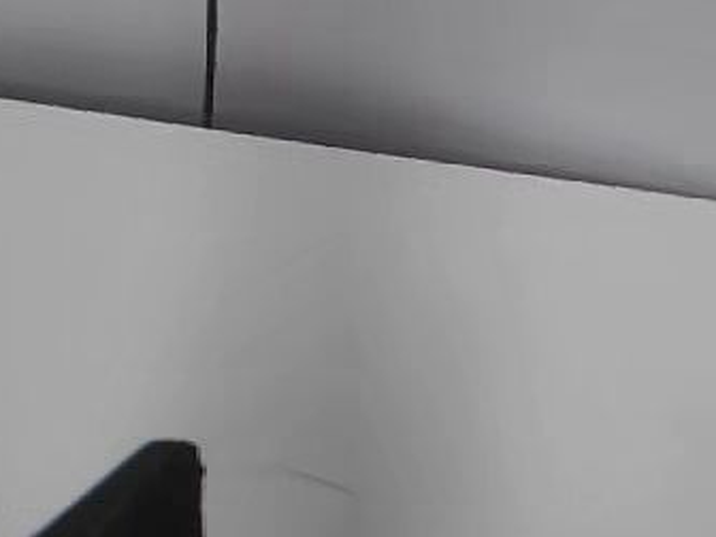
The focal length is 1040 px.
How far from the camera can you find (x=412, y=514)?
15.12 inches

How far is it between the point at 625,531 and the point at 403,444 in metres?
0.092

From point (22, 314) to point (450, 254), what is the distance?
0.161 metres

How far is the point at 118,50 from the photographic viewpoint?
0.438 meters

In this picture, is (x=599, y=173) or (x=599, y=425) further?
(x=599, y=173)

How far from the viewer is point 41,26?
42.9 centimetres

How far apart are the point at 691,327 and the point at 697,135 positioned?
83 millimetres

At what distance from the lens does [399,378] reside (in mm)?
402

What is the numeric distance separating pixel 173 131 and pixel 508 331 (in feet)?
0.508

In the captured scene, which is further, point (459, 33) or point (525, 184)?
point (525, 184)

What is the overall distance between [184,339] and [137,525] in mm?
301

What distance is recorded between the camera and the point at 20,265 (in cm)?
40.2

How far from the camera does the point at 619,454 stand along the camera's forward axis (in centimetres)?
40.2

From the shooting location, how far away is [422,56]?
0.413 metres

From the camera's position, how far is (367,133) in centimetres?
47.0

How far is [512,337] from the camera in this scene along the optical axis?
1.359 ft

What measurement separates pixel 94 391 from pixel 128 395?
0.038 feet

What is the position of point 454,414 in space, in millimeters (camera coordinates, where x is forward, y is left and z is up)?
(400, -37, -56)

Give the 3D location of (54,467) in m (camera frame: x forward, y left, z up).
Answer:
(0.376, 0.104, -0.069)

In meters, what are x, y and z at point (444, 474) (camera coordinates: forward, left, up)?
(0.391, -0.032, -0.078)
